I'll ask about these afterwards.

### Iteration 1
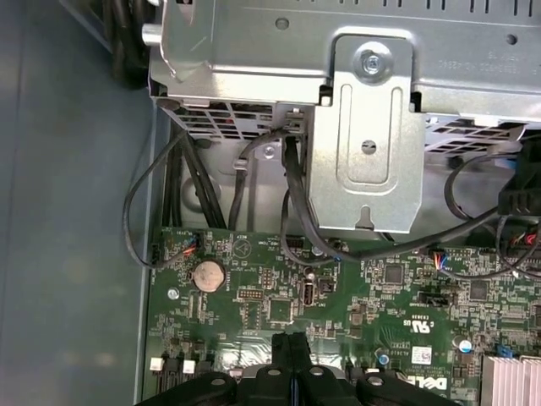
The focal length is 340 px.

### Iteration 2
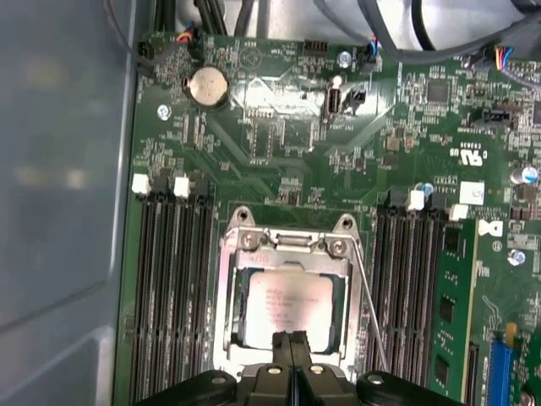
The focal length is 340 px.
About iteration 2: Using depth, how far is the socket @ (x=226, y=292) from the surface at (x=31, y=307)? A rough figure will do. 9 centimeters
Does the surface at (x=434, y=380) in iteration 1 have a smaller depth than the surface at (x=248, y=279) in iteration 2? no
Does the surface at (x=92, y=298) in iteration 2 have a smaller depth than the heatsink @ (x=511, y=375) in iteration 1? yes
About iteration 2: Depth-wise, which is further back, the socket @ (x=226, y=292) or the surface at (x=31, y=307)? the socket @ (x=226, y=292)
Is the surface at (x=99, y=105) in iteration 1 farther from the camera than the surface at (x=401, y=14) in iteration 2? no
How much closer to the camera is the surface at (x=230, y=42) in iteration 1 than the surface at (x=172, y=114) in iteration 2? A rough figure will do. 4 centimeters
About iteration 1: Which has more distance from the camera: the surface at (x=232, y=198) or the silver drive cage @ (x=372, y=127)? the surface at (x=232, y=198)
